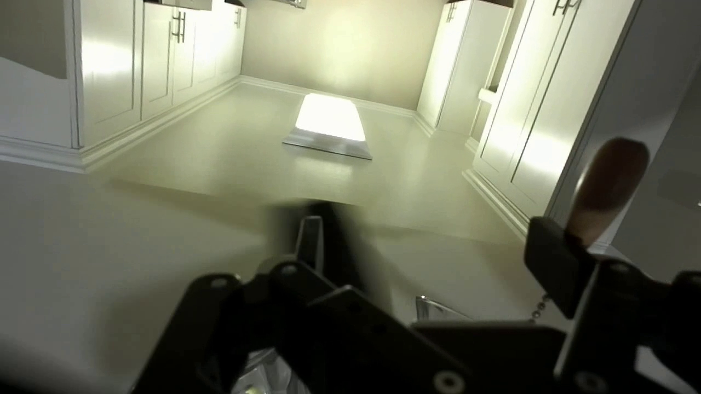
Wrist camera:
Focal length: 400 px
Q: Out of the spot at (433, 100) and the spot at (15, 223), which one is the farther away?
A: The spot at (433, 100).
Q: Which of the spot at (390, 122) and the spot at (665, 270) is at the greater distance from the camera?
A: The spot at (390, 122).
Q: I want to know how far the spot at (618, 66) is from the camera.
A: Roughly 1.44 m.
